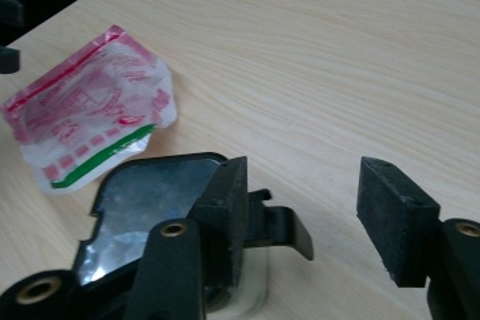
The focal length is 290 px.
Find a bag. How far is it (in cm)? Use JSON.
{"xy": [88, 106], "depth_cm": 28.0}
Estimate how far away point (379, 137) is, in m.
0.243
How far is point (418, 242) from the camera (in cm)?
7.2
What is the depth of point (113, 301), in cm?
6.3
